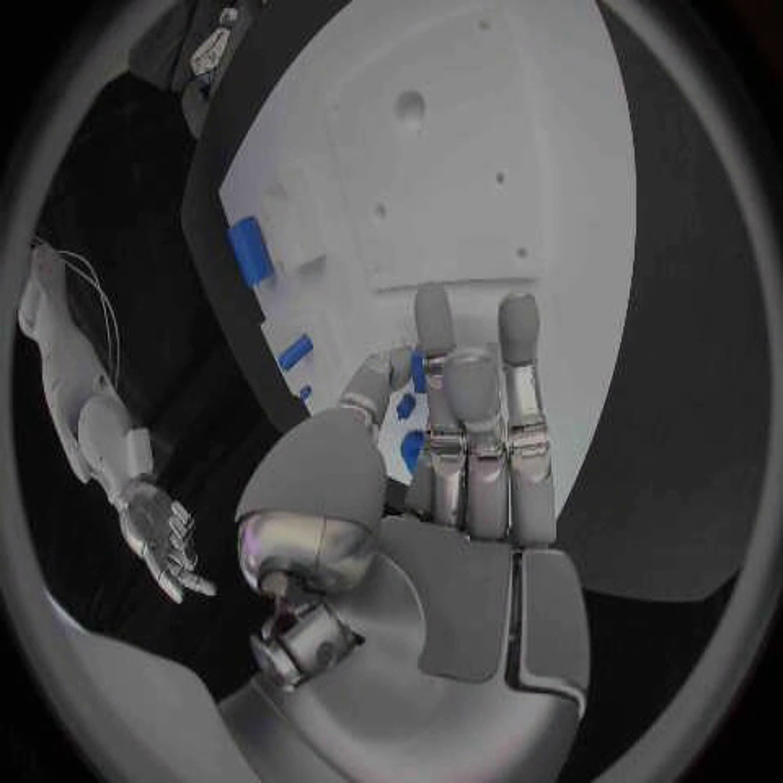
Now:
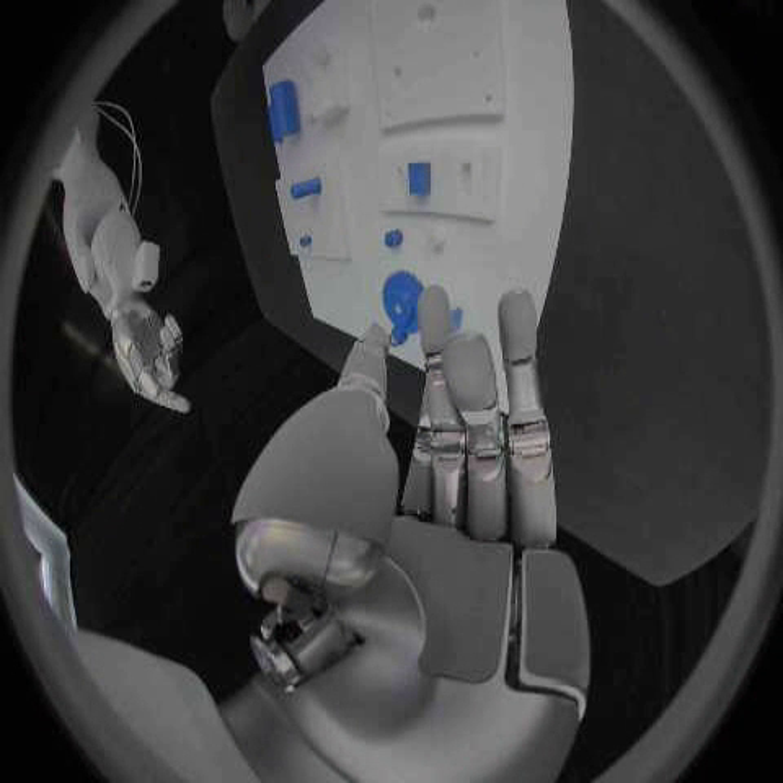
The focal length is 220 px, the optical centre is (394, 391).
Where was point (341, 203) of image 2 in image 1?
[339, 361]
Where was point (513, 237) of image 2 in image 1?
[551, 406]
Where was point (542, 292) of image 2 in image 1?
[582, 450]
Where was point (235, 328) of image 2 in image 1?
[247, 429]
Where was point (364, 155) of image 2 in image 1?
[355, 312]
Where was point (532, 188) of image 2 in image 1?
[577, 354]
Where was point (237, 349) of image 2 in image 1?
[252, 450]
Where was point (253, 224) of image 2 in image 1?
[247, 353]
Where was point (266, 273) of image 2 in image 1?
[270, 398]
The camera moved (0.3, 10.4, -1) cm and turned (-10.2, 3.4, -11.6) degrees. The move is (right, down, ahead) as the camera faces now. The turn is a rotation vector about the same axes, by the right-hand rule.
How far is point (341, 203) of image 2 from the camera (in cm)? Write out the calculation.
In image 1: (339, 361)
Lens distortion: too large to triangulate
Depth ~ 22.0 cm
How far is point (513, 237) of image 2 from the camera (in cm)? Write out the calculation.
In image 1: (551, 406)
Lens distortion: too large to triangulate
Depth ~ 14.4 cm
